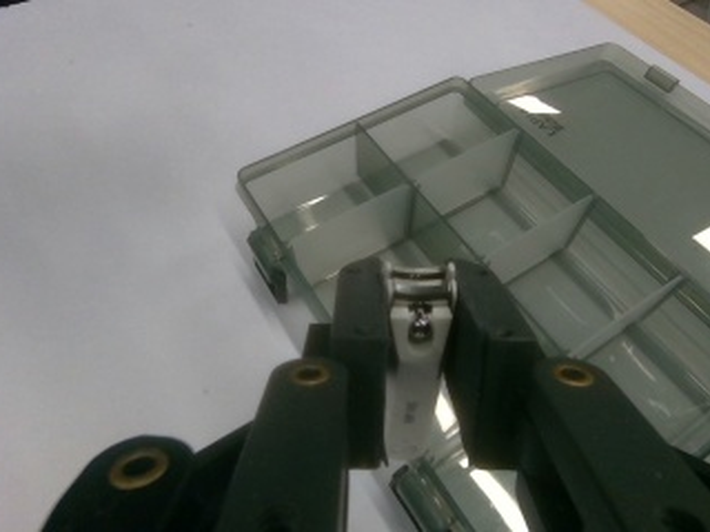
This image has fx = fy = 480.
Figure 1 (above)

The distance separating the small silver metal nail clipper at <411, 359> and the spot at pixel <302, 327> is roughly 0.138 meters.
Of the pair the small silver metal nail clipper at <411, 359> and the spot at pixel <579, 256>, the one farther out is the spot at pixel <579, 256>.
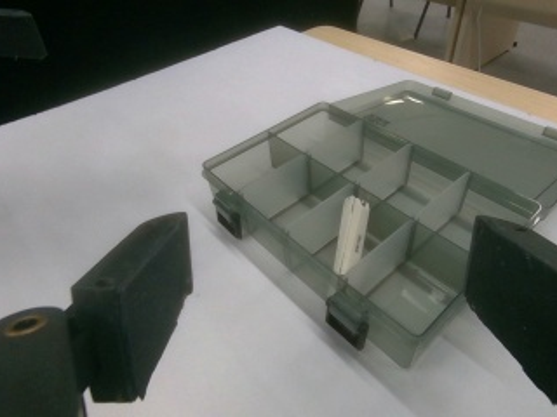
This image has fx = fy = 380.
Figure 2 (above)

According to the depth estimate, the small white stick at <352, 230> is 0.242 meters from the camera.
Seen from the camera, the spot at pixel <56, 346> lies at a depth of 0.057 meters.
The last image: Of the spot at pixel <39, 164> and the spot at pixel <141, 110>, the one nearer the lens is the spot at pixel <39, 164>.
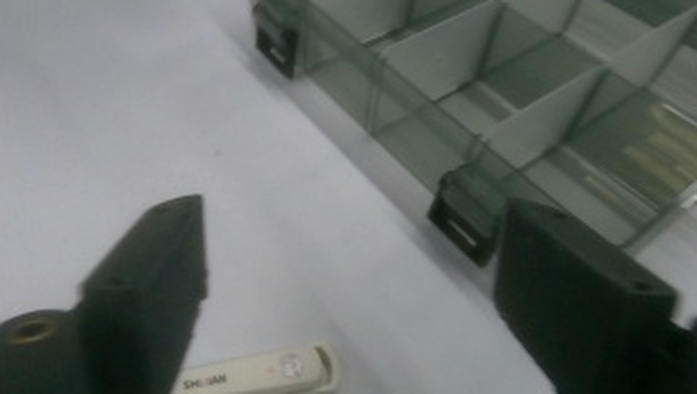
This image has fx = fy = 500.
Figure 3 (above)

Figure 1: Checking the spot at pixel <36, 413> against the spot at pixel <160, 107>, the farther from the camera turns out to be the spot at pixel <160, 107>.
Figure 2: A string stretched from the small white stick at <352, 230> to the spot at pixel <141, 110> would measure 0.312 meters.
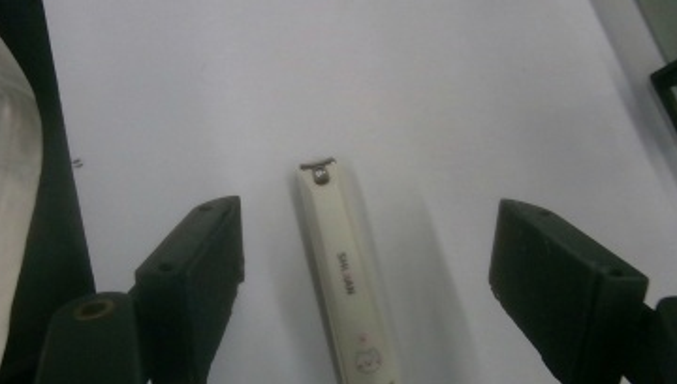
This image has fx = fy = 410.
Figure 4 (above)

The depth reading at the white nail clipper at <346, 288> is 0.115 meters.
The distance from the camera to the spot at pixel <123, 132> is 0.132 meters.
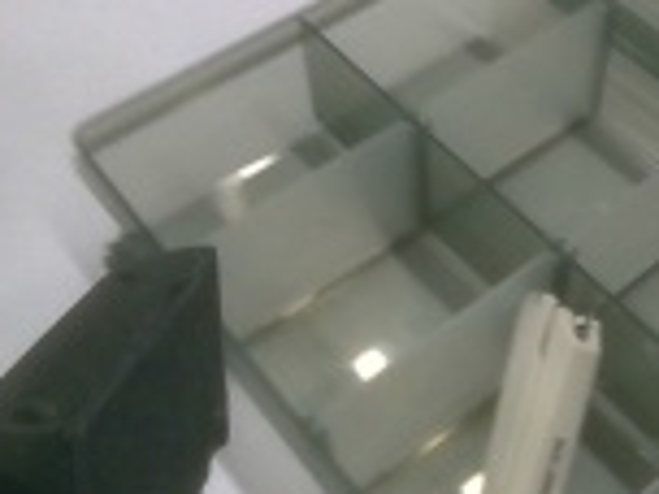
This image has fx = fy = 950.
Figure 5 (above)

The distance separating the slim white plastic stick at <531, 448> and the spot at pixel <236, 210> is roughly 0.110 meters.
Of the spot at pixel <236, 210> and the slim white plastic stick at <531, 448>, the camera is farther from the spot at pixel <236, 210>.
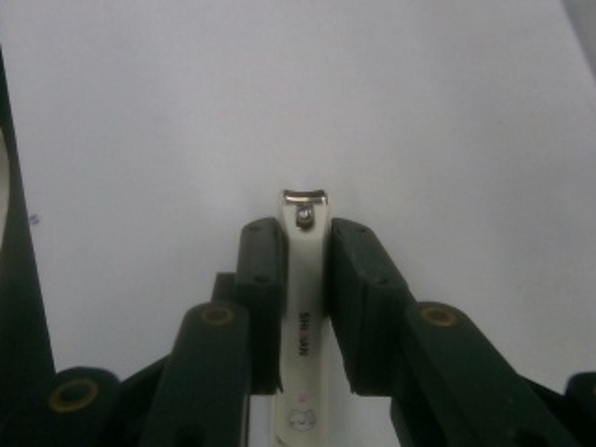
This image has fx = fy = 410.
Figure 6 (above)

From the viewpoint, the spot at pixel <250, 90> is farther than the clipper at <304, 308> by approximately 0.041 meters.
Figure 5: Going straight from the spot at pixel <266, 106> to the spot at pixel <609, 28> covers 0.092 meters.
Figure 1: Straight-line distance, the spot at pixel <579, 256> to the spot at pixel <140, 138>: 0.255 meters.
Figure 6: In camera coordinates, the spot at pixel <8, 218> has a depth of 0.166 meters.
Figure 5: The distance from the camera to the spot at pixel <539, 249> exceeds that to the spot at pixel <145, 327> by 0.115 meters.
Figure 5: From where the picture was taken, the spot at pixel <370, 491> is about 0.207 meters away.
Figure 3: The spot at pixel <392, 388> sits 0.150 meters from the camera.
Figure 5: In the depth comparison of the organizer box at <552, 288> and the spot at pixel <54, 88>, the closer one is the organizer box at <552, 288>.
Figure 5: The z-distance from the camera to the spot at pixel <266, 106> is 0.253 meters.
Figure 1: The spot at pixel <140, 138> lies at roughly 0.290 meters from the camera.
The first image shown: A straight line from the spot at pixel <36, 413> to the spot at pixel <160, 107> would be 0.190 meters long.
